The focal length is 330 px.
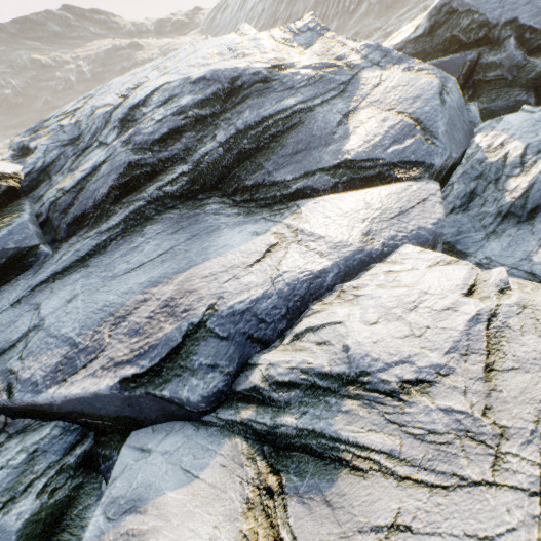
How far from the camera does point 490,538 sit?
2470 millimetres

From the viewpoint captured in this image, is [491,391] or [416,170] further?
[416,170]

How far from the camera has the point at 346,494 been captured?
3323 millimetres

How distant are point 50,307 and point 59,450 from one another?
3.07 m

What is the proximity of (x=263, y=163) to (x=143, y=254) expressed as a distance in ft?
13.6

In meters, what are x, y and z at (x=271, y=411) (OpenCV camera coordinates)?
(0.03, 1.97, 4.52)

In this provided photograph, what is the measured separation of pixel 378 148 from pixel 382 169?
780mm

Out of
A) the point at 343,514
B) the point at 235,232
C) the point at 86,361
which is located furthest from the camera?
the point at 235,232

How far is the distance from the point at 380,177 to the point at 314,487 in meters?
6.91

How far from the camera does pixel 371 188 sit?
7.91m

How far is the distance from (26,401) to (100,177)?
6091mm

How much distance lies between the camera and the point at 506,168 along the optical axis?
8.47 metres

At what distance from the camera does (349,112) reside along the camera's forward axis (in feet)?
32.0

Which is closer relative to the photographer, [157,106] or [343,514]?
[343,514]

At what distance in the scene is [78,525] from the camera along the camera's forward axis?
522cm

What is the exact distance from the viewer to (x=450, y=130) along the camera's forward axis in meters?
8.59

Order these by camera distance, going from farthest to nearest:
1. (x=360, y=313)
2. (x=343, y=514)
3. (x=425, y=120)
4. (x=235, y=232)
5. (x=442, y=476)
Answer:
(x=425, y=120)
(x=235, y=232)
(x=360, y=313)
(x=343, y=514)
(x=442, y=476)

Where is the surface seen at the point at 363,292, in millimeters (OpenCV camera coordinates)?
(1526, 356, 5224)

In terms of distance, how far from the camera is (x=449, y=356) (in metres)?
3.60

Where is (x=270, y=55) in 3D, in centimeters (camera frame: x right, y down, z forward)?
(4, -731, 1154)

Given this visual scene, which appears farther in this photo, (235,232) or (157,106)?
(157,106)

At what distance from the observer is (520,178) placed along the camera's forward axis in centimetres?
814

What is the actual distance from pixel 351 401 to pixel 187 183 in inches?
294
